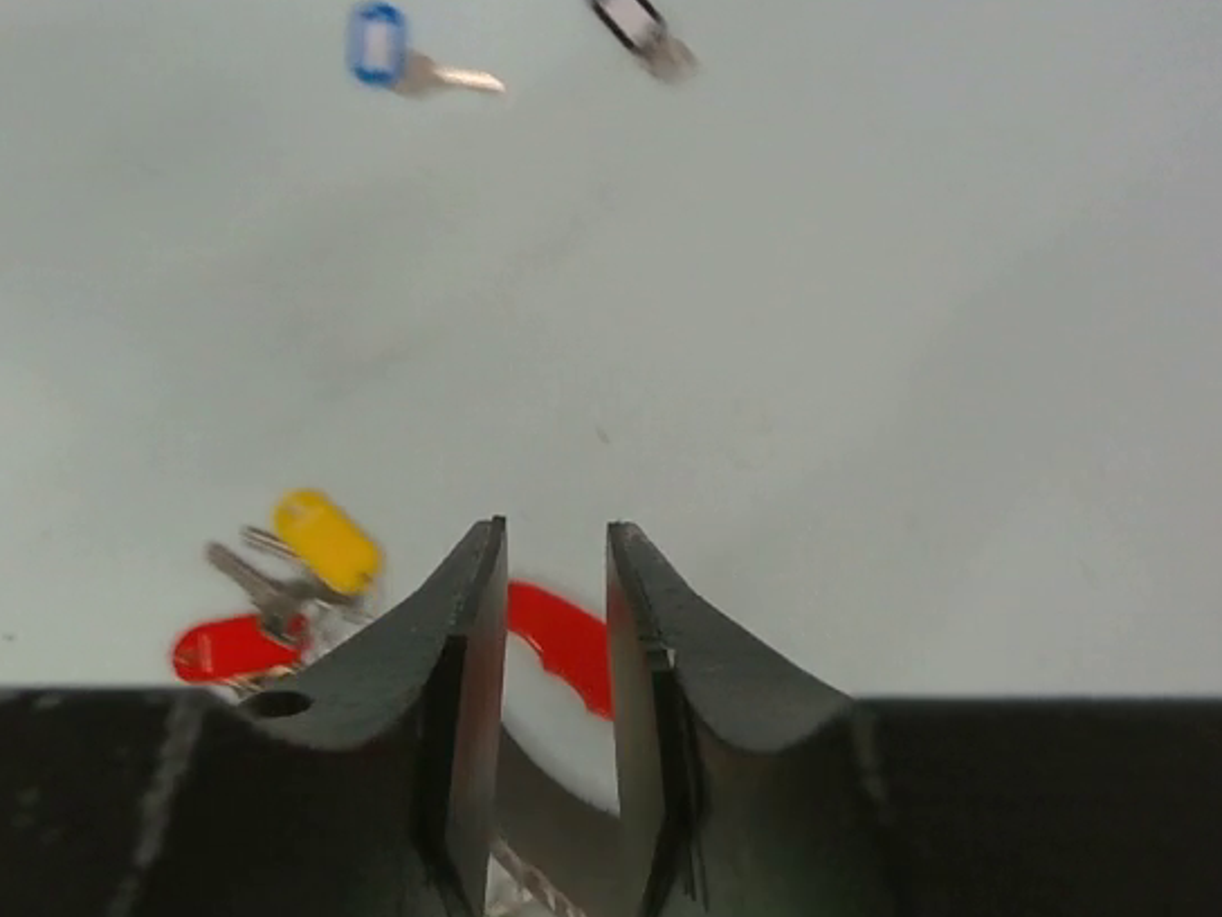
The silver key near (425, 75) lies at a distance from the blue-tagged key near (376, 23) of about 3.6 cm.
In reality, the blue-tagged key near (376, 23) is 2.7 cm wide.
